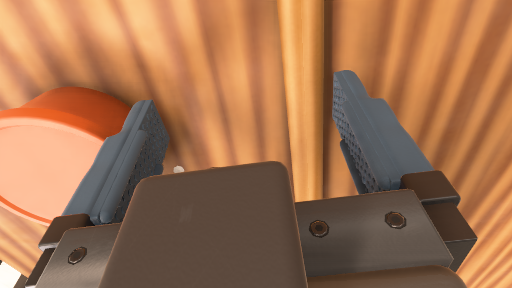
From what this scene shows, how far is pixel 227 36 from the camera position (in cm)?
16.9

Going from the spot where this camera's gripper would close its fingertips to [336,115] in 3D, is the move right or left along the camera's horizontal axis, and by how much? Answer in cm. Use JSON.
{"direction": "right", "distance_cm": 4.8}

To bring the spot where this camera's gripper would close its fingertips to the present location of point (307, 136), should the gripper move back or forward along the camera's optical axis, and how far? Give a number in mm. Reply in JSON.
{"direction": "forward", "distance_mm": 33}

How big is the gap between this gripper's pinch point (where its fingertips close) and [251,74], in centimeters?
3.8

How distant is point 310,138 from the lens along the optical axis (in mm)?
191

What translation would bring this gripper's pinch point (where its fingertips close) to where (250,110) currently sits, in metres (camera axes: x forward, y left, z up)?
(0.046, -0.002, 0.004)

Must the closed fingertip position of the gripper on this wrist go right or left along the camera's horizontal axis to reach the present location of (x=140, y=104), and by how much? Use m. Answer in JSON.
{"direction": "left", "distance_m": 0.054}

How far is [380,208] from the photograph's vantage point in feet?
0.228

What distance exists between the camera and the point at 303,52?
0.497 feet

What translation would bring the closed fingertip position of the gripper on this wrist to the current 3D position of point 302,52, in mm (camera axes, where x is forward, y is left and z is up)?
(-5, -31, 29)

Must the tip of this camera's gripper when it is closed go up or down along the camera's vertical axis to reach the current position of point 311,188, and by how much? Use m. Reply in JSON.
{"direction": "down", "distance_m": 0.055}

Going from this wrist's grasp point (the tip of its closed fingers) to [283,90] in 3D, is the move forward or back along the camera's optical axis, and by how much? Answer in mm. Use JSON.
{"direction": "forward", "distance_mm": 37}

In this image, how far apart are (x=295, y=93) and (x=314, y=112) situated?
1.9 centimetres

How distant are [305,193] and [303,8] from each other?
0.141 meters

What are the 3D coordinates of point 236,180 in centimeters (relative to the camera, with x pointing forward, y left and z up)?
(5.4, 0.4, -0.7)

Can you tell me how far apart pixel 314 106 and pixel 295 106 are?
0.038 ft

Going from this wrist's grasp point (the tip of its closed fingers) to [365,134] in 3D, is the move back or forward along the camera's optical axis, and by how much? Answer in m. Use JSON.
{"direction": "back", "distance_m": 0.051}

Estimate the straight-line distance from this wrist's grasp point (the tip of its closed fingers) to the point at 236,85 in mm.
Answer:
39

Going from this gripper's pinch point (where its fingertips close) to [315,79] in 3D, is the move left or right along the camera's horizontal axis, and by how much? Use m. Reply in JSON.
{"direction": "right", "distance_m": 0.040}

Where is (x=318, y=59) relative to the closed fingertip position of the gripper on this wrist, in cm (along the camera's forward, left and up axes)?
(0.0, -4.0, 2.7)
